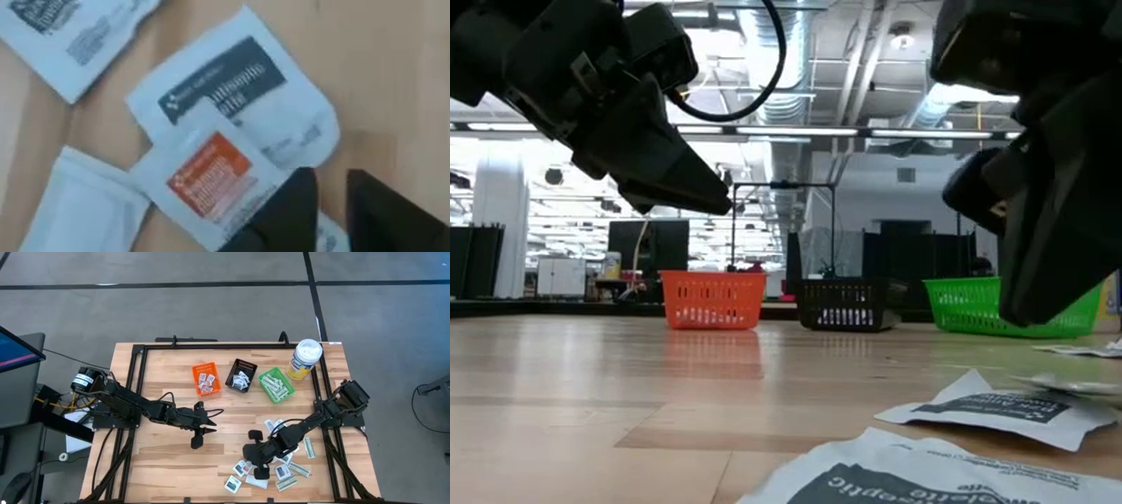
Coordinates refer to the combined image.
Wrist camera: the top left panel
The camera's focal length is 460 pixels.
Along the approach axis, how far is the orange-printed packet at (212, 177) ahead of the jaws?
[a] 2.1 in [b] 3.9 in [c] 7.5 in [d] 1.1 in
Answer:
d
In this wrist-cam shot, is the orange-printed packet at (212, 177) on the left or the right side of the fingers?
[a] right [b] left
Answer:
b
